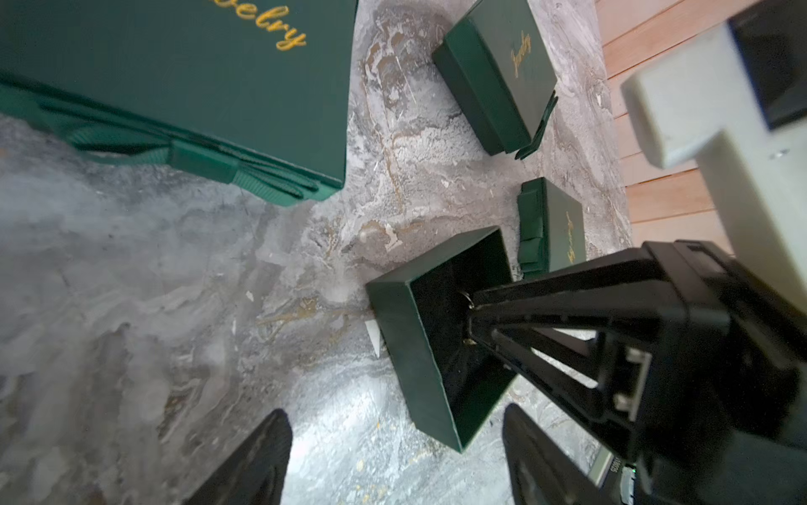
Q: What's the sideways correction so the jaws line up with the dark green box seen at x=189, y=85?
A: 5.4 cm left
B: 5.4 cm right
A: A
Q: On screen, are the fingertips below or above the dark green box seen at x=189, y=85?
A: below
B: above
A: A
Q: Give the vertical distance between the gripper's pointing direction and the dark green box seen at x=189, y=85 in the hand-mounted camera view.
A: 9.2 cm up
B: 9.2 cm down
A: A
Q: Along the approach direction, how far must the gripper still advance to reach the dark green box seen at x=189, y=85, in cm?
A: 2.2 cm
